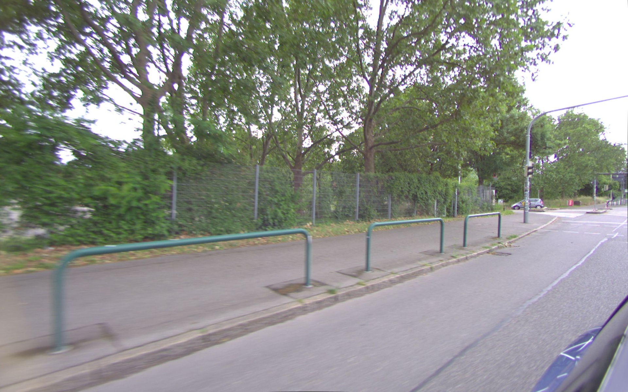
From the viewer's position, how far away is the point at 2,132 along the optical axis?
602cm

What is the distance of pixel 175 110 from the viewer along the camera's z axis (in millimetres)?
7509

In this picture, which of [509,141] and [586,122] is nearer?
[509,141]

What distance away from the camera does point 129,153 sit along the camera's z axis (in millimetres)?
7675

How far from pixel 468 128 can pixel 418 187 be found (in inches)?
142

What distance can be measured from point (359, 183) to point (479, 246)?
5931 millimetres

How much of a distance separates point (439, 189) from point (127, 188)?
15.6 m

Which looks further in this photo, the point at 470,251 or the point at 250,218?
the point at 250,218

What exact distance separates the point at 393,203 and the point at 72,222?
1241 centimetres

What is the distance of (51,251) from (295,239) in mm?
5425

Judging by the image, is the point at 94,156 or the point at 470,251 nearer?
the point at 94,156

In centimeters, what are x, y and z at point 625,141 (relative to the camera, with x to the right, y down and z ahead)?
(4715, -732, 4842)

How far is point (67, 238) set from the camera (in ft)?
21.9

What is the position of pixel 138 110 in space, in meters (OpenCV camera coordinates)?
(-4.21, -1.92, 7.98)

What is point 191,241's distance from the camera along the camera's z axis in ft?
26.3

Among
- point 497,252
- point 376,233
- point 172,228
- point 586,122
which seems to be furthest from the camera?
point 586,122

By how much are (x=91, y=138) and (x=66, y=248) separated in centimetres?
224

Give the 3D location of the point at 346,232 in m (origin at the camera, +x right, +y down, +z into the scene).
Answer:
(1.22, 1.27, 10.73)

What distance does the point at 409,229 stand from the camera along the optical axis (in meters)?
11.9

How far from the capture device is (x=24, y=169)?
245 inches

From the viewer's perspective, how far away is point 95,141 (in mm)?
7161

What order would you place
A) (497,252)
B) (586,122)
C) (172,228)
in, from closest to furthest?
(172,228) → (497,252) → (586,122)

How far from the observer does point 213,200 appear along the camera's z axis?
8.96 m
